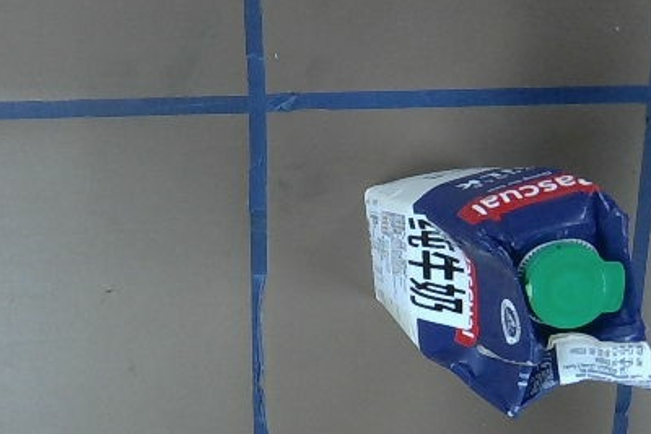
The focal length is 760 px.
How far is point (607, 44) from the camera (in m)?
0.441
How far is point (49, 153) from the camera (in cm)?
44.6
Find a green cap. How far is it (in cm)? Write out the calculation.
Position in the image: (573, 285)
Edges: (528, 294), (624, 269)
Size in pixels = √((624 - 528)² + (294 - 269)²) = 99 px
Actual size ≈ 3.6 cm
Distance = focal length · actual size / size in pixels = 760 · 3.6 / 99 = 27.6 cm
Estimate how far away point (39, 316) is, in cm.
47.0
